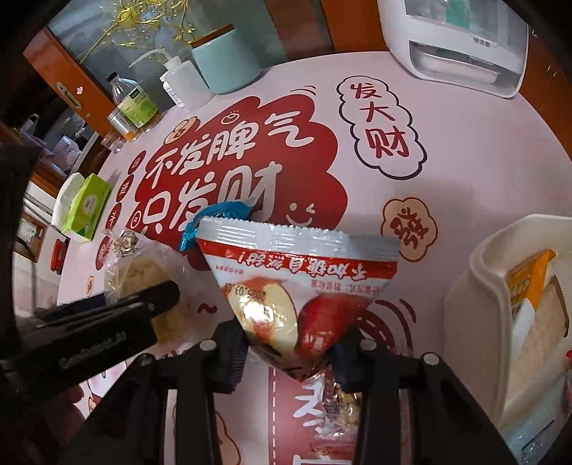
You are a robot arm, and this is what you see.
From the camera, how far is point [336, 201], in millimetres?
183 millimetres

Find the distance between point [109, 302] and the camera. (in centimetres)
13.3 centimetres

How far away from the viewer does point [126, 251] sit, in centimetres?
21.3 centimetres

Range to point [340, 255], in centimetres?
8.4 centimetres

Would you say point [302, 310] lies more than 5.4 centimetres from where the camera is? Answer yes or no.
yes

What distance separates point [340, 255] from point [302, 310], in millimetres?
26 millimetres

